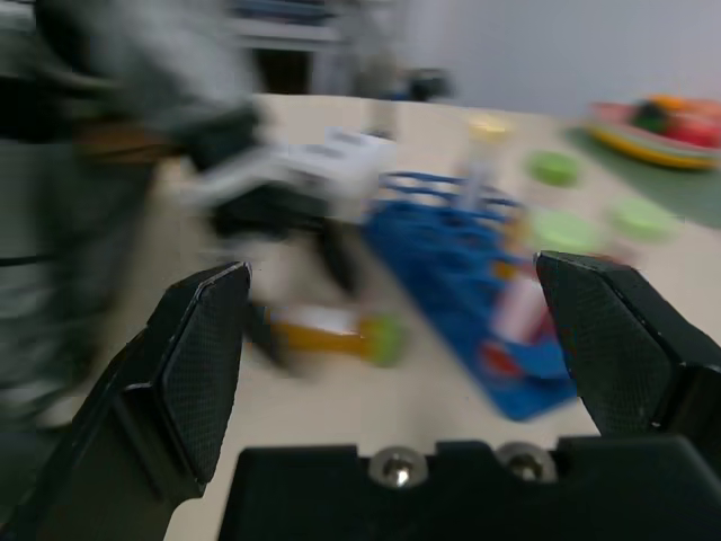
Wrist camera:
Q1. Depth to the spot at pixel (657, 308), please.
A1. about 6.9 centimetres

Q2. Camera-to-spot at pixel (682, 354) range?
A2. about 6.1 centimetres

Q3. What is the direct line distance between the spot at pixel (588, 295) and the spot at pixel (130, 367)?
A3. about 7.7 centimetres

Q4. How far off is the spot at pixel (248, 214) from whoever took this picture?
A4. about 24.2 centimetres

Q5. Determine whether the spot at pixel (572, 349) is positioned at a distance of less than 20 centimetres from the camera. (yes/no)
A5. yes

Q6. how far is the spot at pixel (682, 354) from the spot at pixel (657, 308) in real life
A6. about 1.0 centimetres

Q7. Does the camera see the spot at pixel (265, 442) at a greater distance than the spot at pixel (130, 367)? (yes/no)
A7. yes

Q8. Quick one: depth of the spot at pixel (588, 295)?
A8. about 8.1 centimetres

